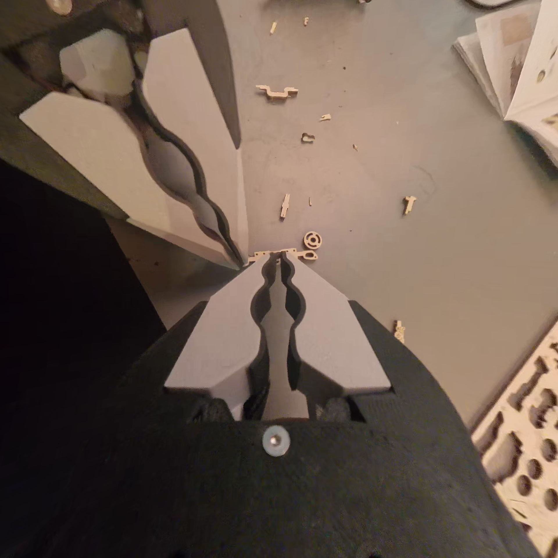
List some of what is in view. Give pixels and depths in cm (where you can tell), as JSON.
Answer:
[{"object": "open booklet", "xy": [513, 60], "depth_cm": 21.5}, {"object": "strip", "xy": [302, 255]}]

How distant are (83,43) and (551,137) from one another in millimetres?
322

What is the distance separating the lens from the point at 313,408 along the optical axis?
0.474 ft

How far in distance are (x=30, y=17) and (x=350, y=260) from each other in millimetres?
169

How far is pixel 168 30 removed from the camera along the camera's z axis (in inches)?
3.15

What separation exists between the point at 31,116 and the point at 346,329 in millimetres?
124

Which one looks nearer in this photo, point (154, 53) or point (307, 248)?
point (154, 53)

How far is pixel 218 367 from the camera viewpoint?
6.8cm

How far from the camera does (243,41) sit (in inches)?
7.36

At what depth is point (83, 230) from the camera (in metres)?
0.144

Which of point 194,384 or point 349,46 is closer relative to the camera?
point 194,384

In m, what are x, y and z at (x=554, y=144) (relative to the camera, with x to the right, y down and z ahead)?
(0.228, -0.111, 0.194)

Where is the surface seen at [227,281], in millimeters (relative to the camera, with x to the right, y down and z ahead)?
(-34, 2, 152)

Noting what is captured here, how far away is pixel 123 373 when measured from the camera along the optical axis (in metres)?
0.135

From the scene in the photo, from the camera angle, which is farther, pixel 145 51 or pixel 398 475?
pixel 145 51

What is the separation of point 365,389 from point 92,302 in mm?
154

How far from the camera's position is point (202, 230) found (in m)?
0.117

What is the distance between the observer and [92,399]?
0.430 ft
